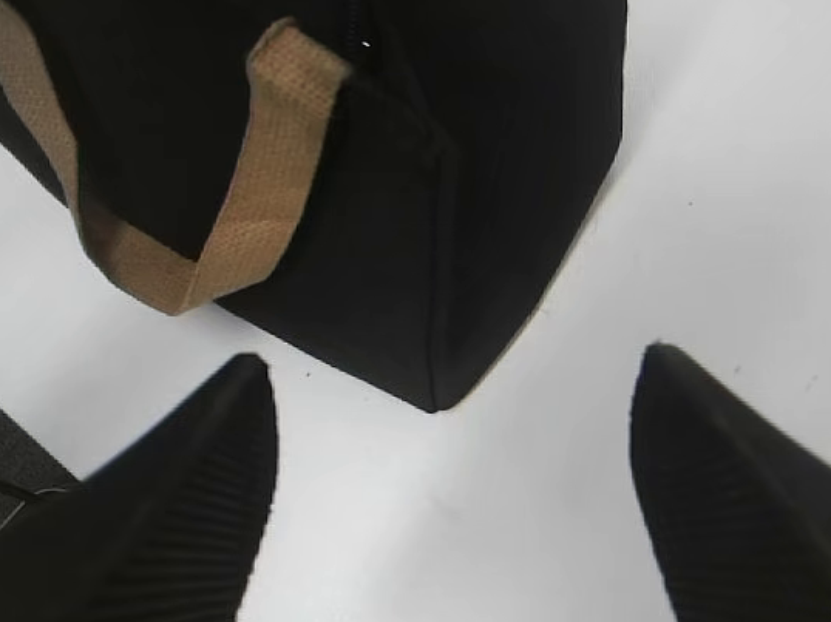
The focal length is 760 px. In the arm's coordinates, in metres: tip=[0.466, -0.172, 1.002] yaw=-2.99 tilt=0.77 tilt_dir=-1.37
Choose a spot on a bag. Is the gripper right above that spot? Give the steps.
Bag: pixel (331, 124)
Going straight down, the gripper lands at: (471, 486)
Offset right in the image ≈ -0.033 m
Offset up in the image ≈ 0.081 m
Image right, in the arm's axes = (cos(yaw), sin(yaw)) = (cos(-2.99), sin(-2.99)) = (-0.989, -0.151)
Image up, in the arm's axes = (-sin(yaw), cos(yaw)) = (0.151, -0.989)
Move = offset right × image right + offset up × image up = -0.033 × (-0.989, -0.151) + 0.081 × (0.151, -0.989) = (0.045, -0.075) m
Goal = tip + move = (0.466, -0.172) + (0.045, -0.075) = (0.511, -0.247) m
Distance to move = √(0.045² + (-0.075)²) = 0.087 m
Lined up (within 0.02 m)? 0.087 ≥ 0.02, so no
